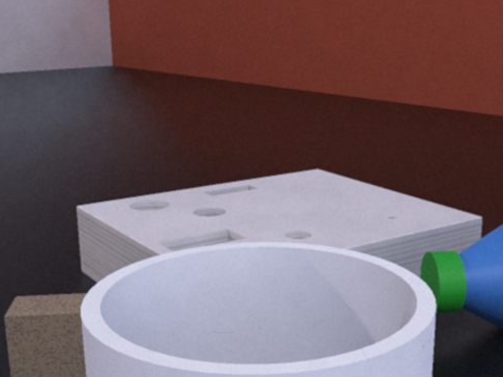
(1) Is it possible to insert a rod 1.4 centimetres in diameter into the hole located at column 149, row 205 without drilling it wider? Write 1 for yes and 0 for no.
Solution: 1
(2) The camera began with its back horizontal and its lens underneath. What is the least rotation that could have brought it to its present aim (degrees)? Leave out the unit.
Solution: 76
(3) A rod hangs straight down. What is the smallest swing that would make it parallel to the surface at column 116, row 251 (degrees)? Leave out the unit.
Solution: 0
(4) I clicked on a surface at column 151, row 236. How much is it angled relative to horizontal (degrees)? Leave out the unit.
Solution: 0
